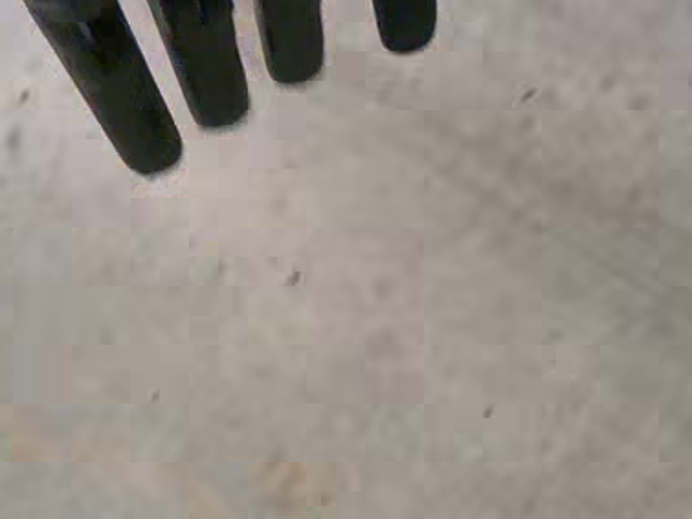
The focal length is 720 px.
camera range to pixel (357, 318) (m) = 0.512
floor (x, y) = (388, 424)
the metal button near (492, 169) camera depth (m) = Not in frame
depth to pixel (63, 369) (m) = 0.559
